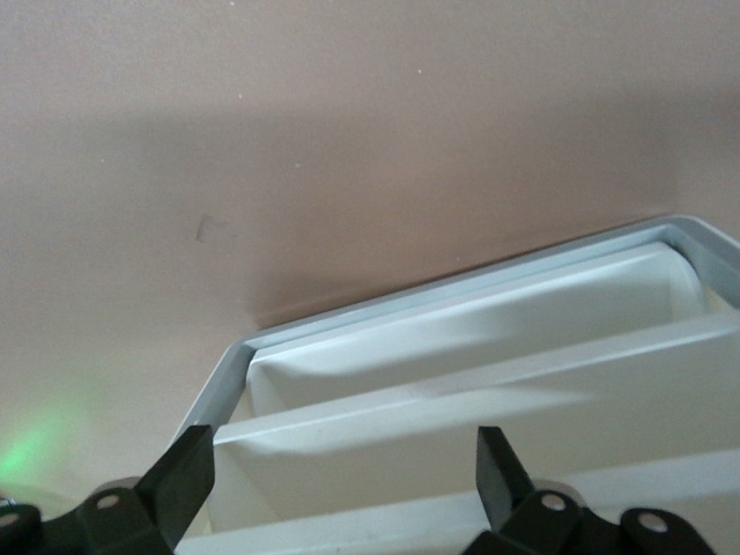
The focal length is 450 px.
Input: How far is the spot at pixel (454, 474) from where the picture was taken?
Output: roughly 228mm
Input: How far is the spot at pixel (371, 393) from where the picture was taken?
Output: roughly 218mm
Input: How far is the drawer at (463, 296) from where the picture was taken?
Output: roughly 258mm
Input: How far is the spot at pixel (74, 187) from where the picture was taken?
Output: roughly 270mm
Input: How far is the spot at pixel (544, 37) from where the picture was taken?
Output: roughly 208mm
